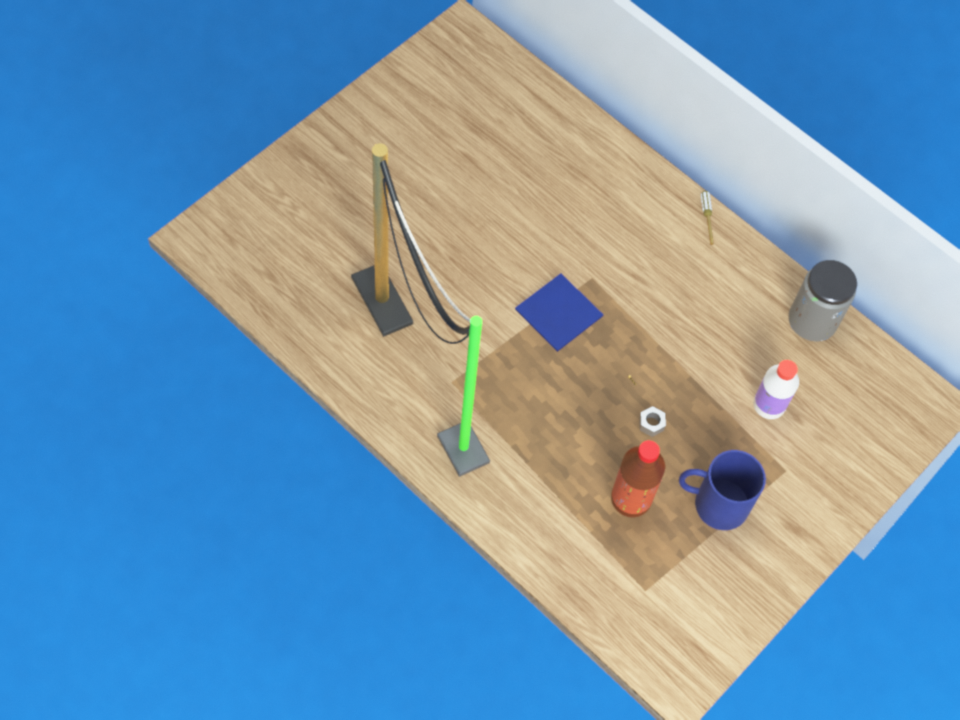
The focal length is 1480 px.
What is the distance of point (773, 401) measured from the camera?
2.358m

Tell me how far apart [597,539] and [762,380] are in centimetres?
37.2

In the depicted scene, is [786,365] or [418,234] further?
[418,234]

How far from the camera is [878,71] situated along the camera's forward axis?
12.412 ft

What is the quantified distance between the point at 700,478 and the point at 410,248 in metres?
0.609

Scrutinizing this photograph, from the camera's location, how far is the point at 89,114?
11.805ft

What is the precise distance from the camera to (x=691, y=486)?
2.317m

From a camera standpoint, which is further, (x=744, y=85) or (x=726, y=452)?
(x=744, y=85)

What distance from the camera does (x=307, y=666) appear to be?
3006 mm

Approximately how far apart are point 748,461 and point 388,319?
62.8 cm

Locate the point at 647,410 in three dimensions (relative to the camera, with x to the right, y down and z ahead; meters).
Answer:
(0.269, 0.081, 2.384)

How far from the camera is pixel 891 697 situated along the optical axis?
303.8 cm

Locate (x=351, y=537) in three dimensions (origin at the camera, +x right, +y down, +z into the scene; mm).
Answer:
(-271, 375, 3137)

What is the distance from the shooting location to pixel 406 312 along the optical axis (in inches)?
96.49

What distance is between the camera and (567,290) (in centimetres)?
249.6

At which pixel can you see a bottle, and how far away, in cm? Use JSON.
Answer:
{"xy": [776, 390], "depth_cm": 233.1}

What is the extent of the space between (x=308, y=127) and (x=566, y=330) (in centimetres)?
60.0

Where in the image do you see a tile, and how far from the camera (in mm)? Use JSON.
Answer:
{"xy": [559, 312], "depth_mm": 2475}
